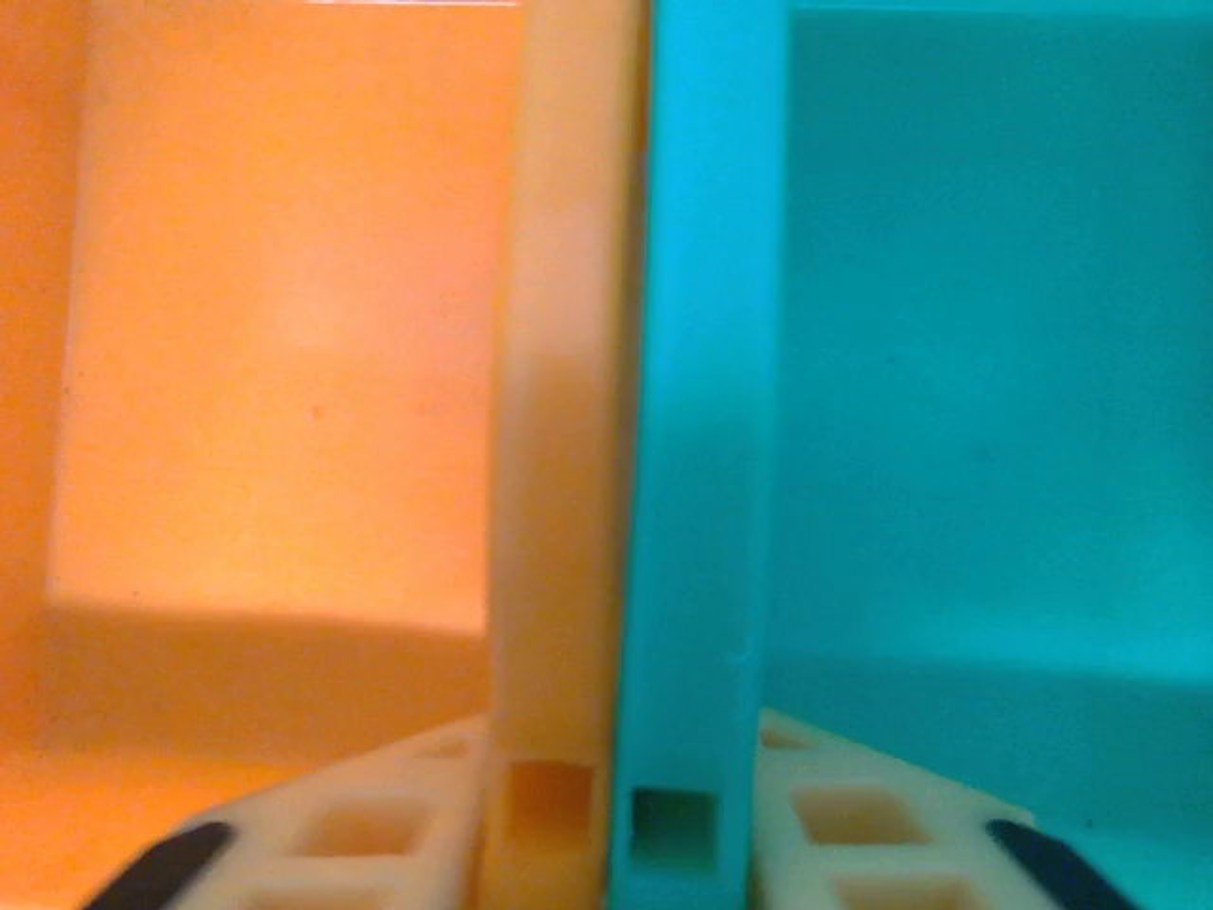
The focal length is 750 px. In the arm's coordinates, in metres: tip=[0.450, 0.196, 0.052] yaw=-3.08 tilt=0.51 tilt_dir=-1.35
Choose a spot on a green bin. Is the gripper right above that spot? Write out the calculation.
Green bin: at (986, 342)
Going straight down, the gripper lands at: (611, 744)
Offset right in the picture: about 0.063 m
Offset up in the picture: about 0.058 m
Picture right, in the arm's axes = (cos(yaw), sin(yaw)) = (cos(-3.08), sin(-3.08)) = (-0.998, -0.062)
Picture up, in the arm's axes = (-sin(yaw), cos(yaw)) = (0.062, -0.998)
Move = offset right * picture right + offset up * picture up = 0.063 * (-0.998, -0.062) + 0.058 * (0.062, -0.998) = (-0.059, -0.062) m
Target = tip + move = (0.450, 0.196) + (-0.059, -0.062) = (0.391, 0.134) m
Length of the move = sqrt((-0.059)^2 + (-0.062)^2) = 0.086 m
Lined up (within 0.02 m)? 0.086 >= 0.02, so no
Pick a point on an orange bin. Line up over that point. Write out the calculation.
Orange bin: at (287, 323)
Going straight down, the gripper lands at: (611, 744)
Offset right in the picture: about -0.065 m
Offset up in the picture: about 0.065 m
Picture right, in the arm's axes = (cos(yaw), sin(yaw)) = (cos(-3.08), sin(-3.08)) = (-0.998, -0.062)
Picture up, in the arm's axes = (-sin(yaw), cos(yaw)) = (0.062, -0.998)
Move = offset right * picture right + offset up * picture up = -0.065 * (-0.998, -0.062) + 0.065 * (0.062, -0.998) = (0.069, -0.061) m
Target = tip + move = (0.450, 0.196) + (0.069, -0.061) = (0.519, 0.135) m
Length of the move = sqrt(0.069^2 + (-0.061)^2) = 0.092 m
Lined up to begin with (within 0.02 m)? 0.092 >= 0.02, so no
